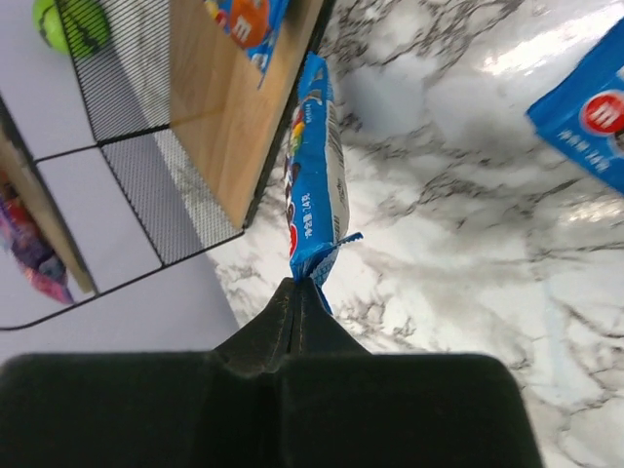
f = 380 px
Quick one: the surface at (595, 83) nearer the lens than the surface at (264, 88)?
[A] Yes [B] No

[A] Yes

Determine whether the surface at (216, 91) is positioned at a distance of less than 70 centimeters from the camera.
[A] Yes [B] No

[A] Yes

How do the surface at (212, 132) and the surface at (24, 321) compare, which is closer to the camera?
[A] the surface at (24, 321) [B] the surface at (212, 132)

[B] the surface at (212, 132)

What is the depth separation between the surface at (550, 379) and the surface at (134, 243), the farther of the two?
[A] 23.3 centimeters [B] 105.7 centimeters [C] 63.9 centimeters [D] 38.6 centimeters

[D] 38.6 centimeters

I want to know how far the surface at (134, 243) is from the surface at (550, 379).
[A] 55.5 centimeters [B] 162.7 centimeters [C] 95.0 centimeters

[A] 55.5 centimeters

